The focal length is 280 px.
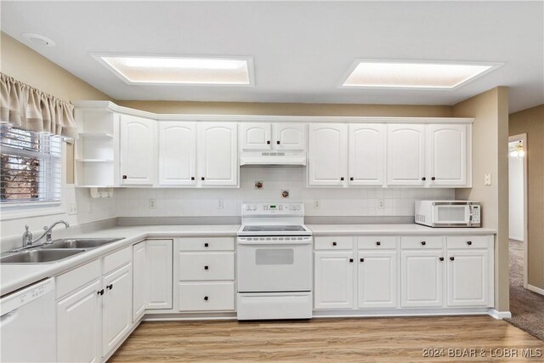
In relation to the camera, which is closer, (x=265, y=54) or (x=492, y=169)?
(x=265, y=54)

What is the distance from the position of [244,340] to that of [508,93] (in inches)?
152

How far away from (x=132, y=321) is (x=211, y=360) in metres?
0.86

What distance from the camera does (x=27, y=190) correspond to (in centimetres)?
217

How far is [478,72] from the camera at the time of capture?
2656mm

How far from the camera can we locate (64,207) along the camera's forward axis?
8.24 ft

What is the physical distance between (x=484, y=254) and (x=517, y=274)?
2.27 metres

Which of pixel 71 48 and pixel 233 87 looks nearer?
pixel 71 48

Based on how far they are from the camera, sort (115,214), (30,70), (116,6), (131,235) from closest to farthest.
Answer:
(116,6) → (30,70) → (131,235) → (115,214)

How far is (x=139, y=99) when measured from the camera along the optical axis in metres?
3.39

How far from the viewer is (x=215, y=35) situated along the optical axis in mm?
2008

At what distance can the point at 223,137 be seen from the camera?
320 cm

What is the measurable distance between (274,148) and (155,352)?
7.41ft

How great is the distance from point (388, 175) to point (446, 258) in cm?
106

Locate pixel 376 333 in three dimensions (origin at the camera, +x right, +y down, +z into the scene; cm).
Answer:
(99, 144, 264)

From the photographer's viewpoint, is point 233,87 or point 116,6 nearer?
point 116,6

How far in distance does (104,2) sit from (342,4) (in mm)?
1418

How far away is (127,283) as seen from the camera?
8.05ft

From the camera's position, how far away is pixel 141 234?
2.73 metres

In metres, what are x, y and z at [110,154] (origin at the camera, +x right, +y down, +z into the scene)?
(-1.62, -0.27, 2.78)

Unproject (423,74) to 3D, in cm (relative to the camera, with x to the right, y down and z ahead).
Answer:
(161, -114, 295)

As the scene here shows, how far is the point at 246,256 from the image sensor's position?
2.85 m

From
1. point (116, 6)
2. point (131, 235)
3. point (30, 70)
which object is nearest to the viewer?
point (116, 6)
